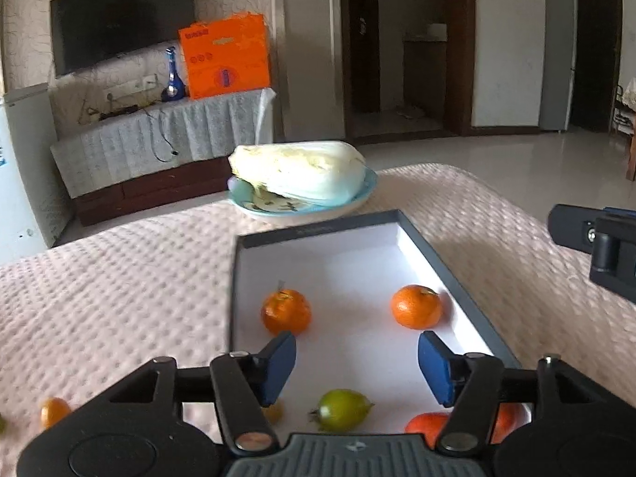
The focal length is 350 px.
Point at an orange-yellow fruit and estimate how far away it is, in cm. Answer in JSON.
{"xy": [416, 306], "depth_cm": 26.4}
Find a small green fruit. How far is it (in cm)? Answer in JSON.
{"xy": [341, 409], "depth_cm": 19.4}
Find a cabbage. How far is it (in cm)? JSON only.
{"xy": [326, 174], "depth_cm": 42.0}
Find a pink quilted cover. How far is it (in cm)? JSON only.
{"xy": [75, 314], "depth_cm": 29.5}
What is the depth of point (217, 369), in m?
0.09
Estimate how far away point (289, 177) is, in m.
0.44
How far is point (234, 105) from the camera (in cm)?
149.0
